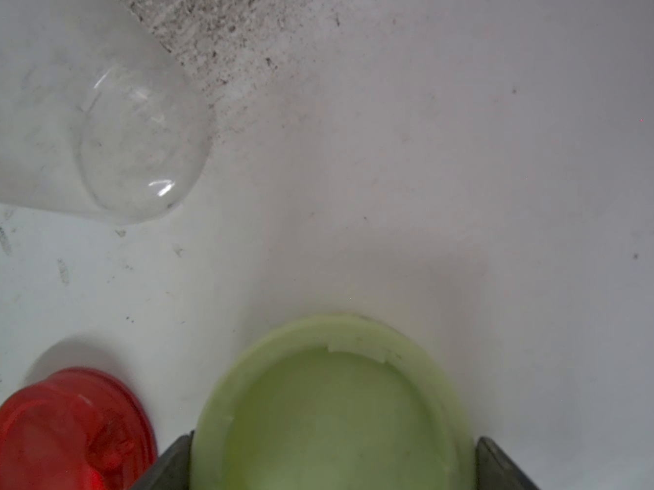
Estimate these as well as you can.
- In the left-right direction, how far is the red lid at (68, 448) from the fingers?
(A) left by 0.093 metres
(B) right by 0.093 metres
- A
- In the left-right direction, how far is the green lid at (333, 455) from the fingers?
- left by 0.001 metres
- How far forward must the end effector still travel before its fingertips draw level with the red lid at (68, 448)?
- 0.012 metres
